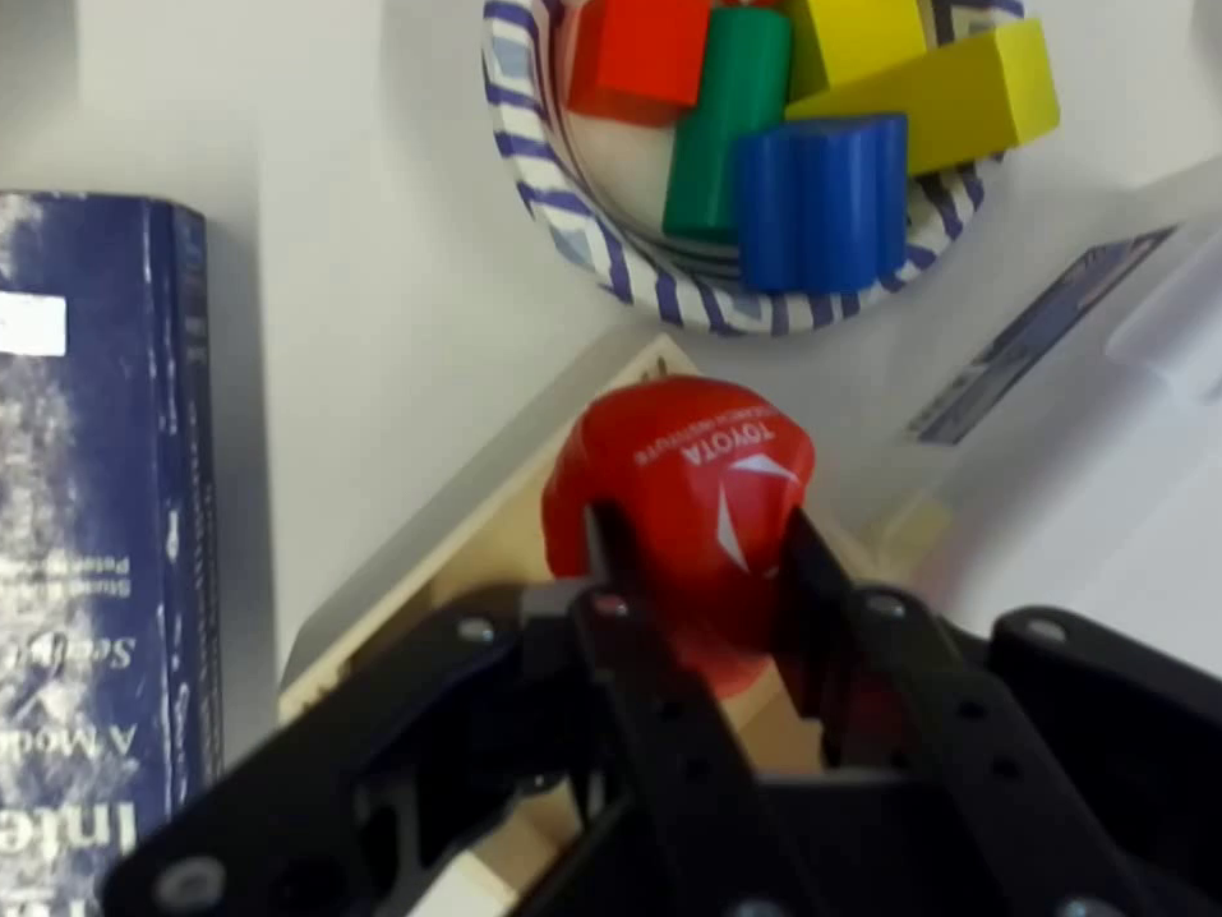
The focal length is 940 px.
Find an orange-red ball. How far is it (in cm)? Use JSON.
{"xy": [678, 475], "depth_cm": 15.6}
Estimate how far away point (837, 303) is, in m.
0.253
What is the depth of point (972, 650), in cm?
12.4
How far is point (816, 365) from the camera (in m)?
0.303
